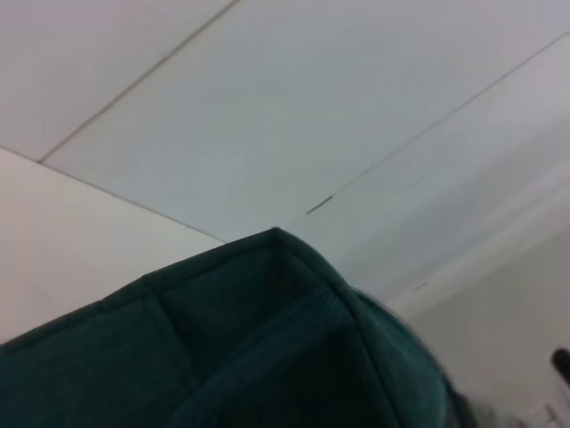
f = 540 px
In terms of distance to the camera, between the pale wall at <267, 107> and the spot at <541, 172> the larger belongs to the spot at <541, 172>.
